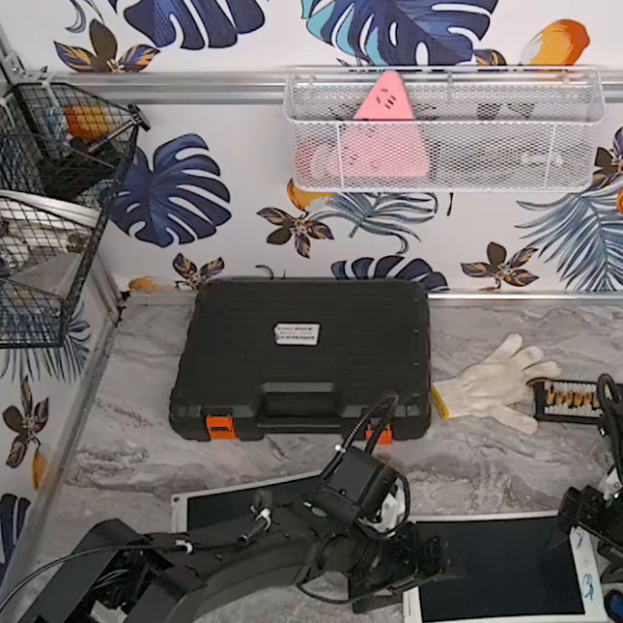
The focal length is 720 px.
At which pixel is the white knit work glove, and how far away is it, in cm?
(498, 385), 112.1 cm
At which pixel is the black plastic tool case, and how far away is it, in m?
(307, 357), 1.072 m
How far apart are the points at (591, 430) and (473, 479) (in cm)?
19.8
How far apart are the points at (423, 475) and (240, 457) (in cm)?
26.8
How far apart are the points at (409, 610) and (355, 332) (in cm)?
41.9
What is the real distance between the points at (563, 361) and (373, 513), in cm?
51.5
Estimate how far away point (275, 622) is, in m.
0.89
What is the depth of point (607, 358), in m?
1.17
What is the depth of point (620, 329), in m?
1.20
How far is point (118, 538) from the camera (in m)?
0.49
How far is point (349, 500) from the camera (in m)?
0.73
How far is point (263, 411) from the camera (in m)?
1.02
